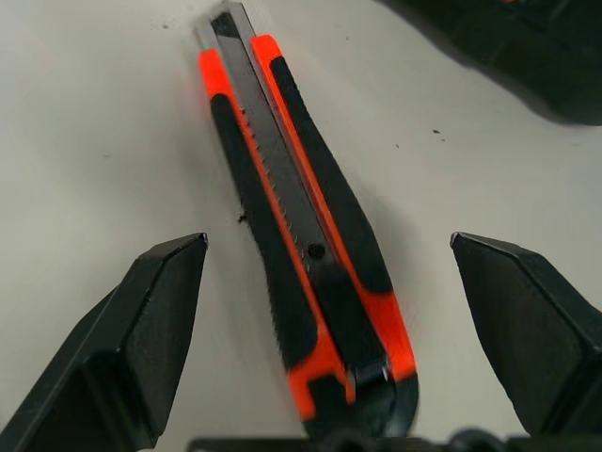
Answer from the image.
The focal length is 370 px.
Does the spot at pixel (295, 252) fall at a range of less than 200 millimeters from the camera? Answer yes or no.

yes

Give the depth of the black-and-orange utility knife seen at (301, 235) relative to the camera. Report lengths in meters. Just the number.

0.108

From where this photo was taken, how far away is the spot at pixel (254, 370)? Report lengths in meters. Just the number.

0.109

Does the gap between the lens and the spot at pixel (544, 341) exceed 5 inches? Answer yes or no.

no

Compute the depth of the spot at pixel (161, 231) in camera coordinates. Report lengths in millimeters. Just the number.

117

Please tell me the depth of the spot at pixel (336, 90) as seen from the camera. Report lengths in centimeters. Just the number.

13.3

